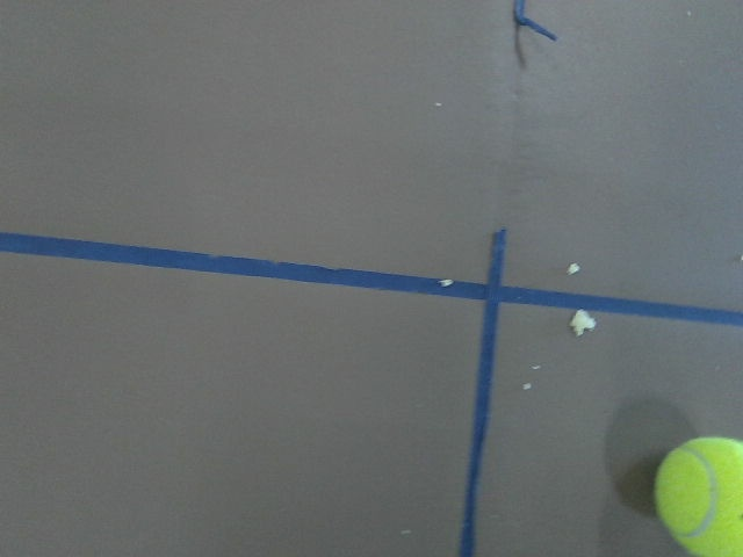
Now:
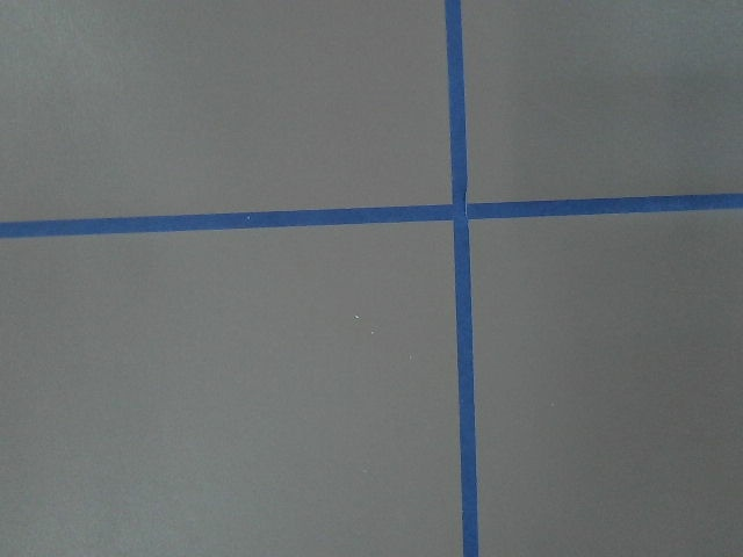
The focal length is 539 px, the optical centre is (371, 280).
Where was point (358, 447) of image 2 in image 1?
out of view
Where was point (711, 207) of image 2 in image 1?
[194, 270]
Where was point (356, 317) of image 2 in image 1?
out of view
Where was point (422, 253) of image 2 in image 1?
out of view
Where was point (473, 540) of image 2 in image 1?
out of view
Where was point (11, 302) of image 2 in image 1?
out of view
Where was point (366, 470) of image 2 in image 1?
out of view
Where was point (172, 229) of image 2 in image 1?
out of view
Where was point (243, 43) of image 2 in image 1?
out of view
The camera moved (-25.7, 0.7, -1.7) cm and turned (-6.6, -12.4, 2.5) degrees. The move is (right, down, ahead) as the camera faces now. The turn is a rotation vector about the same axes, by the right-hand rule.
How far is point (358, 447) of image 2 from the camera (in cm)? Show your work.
Same point in image 1: out of view, so can't triangulate
Depth by eye ≈ 36.4 cm
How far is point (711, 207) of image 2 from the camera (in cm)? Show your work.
Same point in image 1: (194, 270)
Lens distortion: small
With the camera's turn undone = (194, 270) rotated by (6.6, 12.4, -2.5) degrees = (314, 214)
Parallax in x = 314 - 711 = -397 px
Pixels from centre = 314 - 371 = -57 px
Depth = (focal length · move right - pixels from centre · move ahead) / parallax = (539 · (-25.7) - (-57) · (-1.7)) / (-397) = (-13852.3 - 96.9) / (-397) = -13949.2 / (-397) = 35.1 cm
